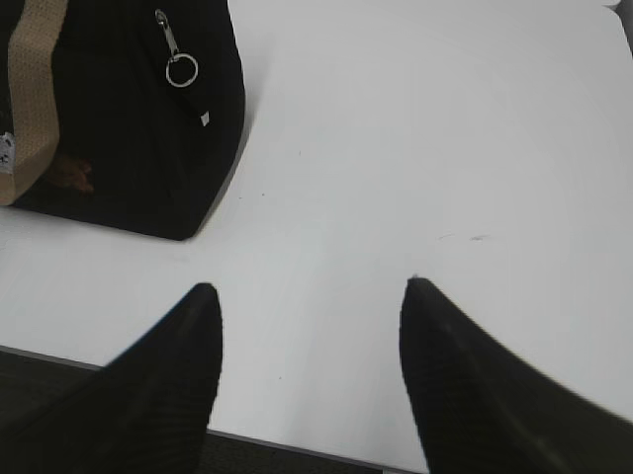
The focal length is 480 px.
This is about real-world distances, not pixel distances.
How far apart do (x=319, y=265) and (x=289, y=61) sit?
0.808 feet

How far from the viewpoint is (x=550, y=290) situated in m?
0.377

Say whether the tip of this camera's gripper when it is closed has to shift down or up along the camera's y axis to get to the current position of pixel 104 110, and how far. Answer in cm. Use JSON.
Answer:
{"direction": "up", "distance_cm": 9.1}

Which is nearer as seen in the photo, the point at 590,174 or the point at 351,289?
the point at 351,289

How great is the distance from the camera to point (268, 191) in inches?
16.41

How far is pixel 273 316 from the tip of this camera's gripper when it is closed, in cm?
23.8

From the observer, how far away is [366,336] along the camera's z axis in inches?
13.69

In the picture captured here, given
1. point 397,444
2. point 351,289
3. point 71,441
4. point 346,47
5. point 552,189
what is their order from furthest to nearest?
point 346,47 > point 552,189 > point 351,289 > point 397,444 > point 71,441

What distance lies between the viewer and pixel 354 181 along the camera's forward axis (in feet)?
1.405

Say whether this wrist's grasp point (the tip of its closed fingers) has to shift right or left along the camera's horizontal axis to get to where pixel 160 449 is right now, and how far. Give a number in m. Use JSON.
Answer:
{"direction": "left", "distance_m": 0.023}

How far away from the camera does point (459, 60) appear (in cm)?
53.0

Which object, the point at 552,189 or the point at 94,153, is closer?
the point at 94,153

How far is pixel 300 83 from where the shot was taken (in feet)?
1.629

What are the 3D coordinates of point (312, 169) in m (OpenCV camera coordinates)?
(-0.006, -0.045, 0.434)

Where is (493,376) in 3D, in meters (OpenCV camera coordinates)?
(0.028, 0.025, 0.078)

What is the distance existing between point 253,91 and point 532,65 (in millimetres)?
304

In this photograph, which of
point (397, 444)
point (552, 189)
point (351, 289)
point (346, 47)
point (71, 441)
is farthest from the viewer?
point (346, 47)

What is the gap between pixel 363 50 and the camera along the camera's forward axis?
0.532 m

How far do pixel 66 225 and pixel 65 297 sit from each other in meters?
0.064

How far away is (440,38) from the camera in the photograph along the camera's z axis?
0.551 meters

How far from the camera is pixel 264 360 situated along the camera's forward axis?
1.097 ft

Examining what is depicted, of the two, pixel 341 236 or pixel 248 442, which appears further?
pixel 341 236

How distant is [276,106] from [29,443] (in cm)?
43.8

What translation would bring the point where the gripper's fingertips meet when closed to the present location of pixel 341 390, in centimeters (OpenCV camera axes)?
(1.7, 9.0, 20.5)

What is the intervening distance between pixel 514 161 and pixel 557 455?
43.1 cm

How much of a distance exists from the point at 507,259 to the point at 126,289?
29.6cm

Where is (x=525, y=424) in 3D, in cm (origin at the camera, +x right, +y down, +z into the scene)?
(2.7, 2.7, 6.5)
